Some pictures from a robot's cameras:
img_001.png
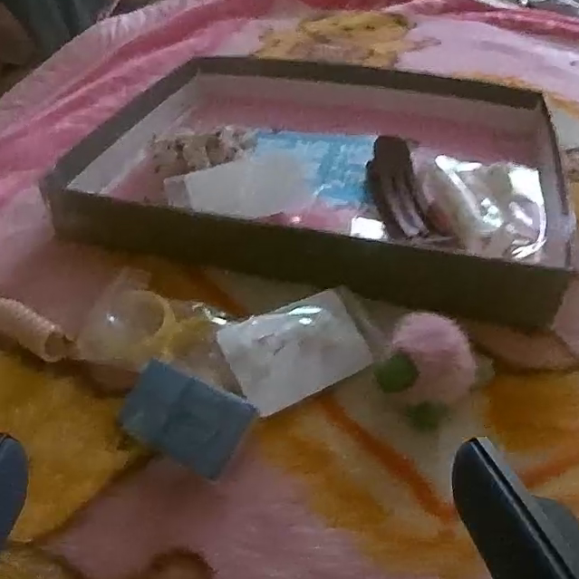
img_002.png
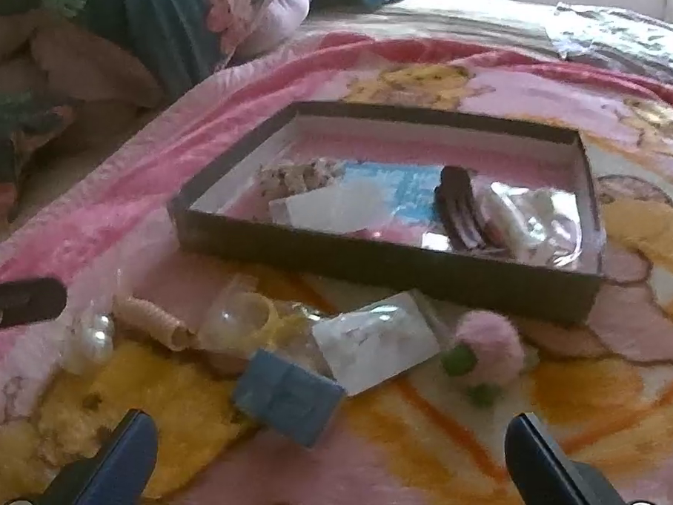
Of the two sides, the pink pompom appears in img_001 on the right.
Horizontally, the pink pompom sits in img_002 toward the right.
